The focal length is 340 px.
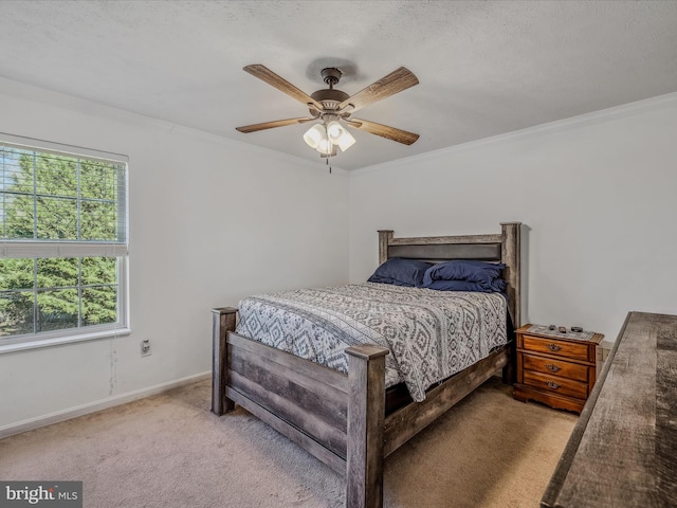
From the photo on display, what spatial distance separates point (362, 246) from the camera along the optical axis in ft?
15.7

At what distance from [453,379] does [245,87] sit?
2467 mm

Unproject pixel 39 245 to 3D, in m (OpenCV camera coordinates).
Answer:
(-2.18, -0.07, 2.45)

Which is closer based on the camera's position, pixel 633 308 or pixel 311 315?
pixel 311 315

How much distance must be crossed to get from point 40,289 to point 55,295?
104 millimetres

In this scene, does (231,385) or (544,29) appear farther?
(231,385)

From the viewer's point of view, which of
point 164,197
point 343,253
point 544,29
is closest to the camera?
point 544,29

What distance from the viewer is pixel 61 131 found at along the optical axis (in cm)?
255

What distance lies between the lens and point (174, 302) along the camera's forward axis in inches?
123

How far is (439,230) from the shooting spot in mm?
3963

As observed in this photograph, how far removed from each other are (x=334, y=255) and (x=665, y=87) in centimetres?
354

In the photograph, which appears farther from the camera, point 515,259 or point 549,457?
point 515,259

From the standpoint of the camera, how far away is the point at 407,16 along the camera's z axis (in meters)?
1.68

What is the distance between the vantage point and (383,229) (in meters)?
4.52

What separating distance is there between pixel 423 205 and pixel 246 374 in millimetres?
2796

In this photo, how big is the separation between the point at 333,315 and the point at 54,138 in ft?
8.15

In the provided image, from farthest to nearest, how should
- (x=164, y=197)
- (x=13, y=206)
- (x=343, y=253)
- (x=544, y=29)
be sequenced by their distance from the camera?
(x=343, y=253)
(x=164, y=197)
(x=13, y=206)
(x=544, y=29)

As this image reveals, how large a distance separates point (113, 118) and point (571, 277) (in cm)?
418

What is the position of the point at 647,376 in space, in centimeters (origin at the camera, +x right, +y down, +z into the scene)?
(99, 39, 108)

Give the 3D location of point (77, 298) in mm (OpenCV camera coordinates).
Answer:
(-2085, 360, 2686)

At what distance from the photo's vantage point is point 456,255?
12.1 ft

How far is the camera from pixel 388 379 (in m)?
1.76

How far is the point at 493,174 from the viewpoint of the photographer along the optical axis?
11.6 ft
